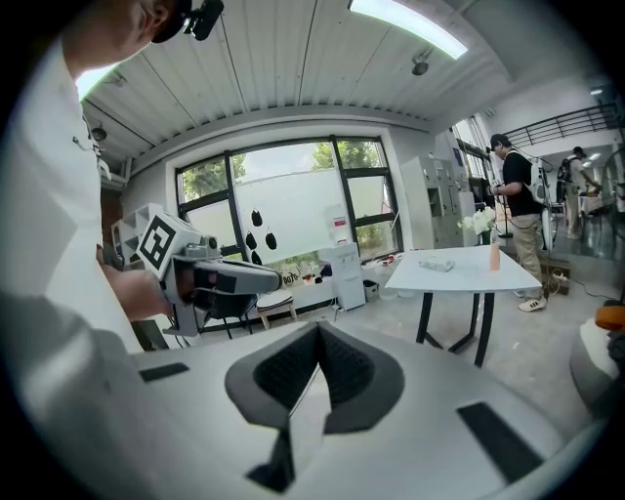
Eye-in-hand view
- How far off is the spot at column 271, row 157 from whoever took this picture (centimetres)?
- 205.7 centimetres or so.
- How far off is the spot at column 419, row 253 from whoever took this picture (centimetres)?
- Estimated at 104.7 centimetres.
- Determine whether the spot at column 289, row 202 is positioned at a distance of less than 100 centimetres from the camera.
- No
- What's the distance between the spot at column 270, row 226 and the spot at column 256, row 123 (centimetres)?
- About 150.0 centimetres.
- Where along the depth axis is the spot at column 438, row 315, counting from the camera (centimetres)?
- Maybe 121.2 centimetres.
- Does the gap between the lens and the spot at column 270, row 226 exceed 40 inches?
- Yes
